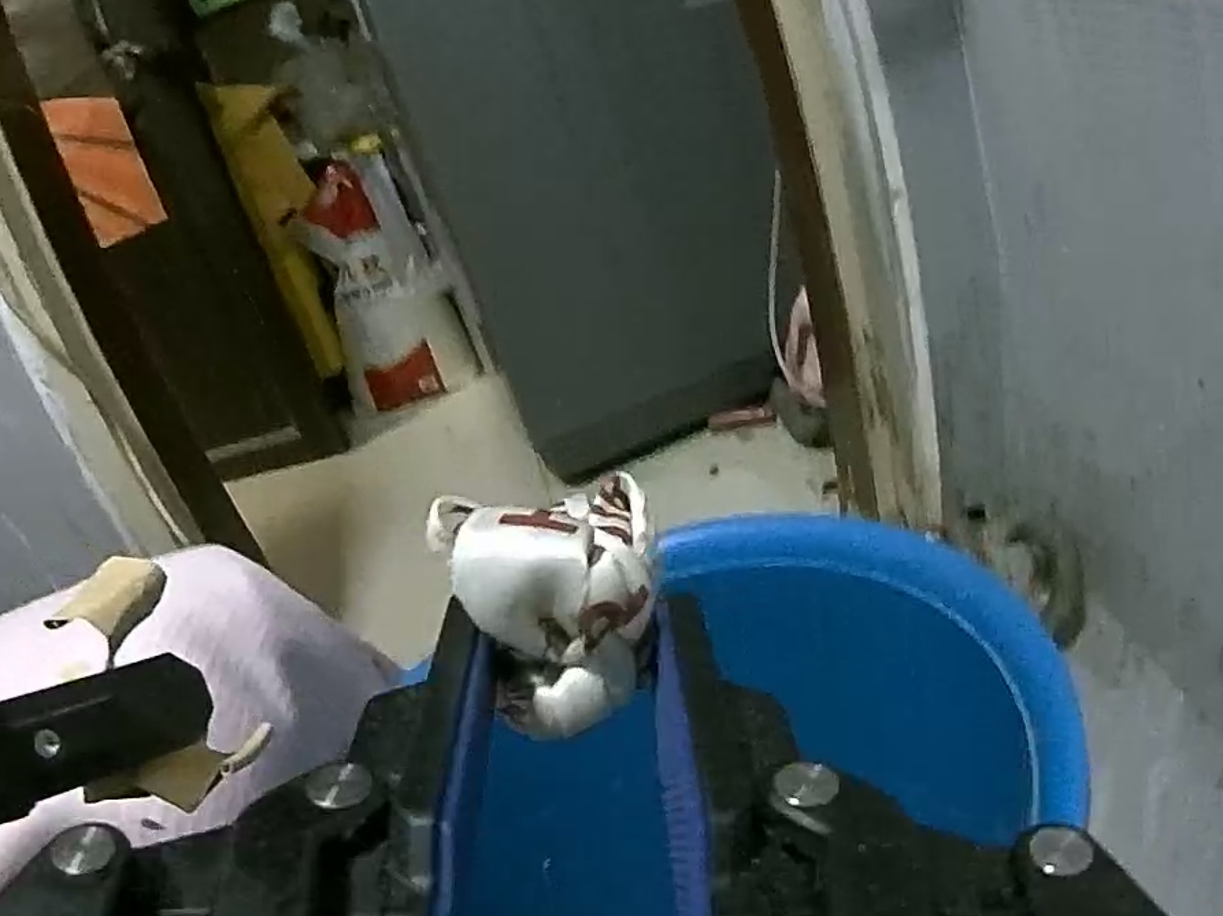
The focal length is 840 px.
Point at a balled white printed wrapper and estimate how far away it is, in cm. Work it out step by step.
Pixel: (563, 612)
Edges: (473, 622), (656, 594)
Apparent size = sqrt((656 - 473)**2 + (622 - 594)**2) = 185 px
Physical size ~ 2.5 cm
Depth = focal length * physical size / apparent size = 840 * 2.5 / 185 = 11.4 cm
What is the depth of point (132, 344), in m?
0.739
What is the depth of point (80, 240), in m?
0.681
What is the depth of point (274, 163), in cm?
146.0
